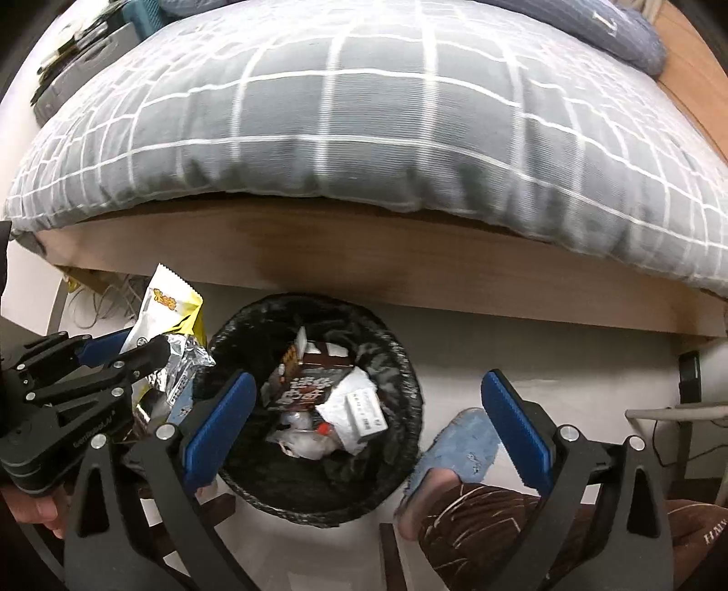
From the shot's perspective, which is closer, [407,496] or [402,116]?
[402,116]

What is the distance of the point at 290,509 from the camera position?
0.812 feet

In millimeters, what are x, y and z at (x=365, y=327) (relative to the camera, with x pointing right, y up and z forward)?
(-7, -36, 325)

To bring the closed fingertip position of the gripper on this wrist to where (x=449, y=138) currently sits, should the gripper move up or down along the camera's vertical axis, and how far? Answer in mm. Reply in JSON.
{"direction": "up", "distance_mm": 110}

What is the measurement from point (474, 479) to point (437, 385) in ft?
0.70

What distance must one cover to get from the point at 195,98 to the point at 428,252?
0.20 metres

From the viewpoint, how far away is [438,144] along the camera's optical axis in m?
0.11

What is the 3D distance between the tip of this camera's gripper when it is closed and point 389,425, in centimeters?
25.8

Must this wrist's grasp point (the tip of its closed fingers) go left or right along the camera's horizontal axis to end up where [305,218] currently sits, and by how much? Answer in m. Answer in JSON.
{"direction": "left", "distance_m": 0.048}

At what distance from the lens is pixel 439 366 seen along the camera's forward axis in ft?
1.84

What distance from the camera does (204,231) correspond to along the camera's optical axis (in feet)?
0.72

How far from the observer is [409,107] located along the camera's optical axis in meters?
0.11

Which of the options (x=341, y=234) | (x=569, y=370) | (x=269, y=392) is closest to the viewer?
(x=341, y=234)

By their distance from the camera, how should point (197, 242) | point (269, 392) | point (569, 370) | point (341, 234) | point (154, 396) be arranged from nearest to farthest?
point (154, 396)
point (341, 234)
point (197, 242)
point (269, 392)
point (569, 370)

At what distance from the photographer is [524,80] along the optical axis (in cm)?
10.5

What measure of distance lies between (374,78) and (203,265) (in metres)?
0.29

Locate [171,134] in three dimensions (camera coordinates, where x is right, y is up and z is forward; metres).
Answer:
(-0.123, 0.100, 0.118)

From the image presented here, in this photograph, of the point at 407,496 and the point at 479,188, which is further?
the point at 407,496

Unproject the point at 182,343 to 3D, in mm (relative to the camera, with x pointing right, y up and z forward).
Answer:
(-122, -30, 150)

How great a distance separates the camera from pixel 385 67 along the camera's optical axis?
0.10 m

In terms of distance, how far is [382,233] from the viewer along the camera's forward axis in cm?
20.4

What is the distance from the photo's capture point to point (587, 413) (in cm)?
50.5

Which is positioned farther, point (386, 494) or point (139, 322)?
point (386, 494)

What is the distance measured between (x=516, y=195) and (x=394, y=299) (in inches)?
8.29

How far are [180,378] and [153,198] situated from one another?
13.1 cm

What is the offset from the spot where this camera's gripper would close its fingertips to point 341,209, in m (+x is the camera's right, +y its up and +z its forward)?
(-0.021, 0.096, 0.056)

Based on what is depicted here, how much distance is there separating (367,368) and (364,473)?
153 millimetres
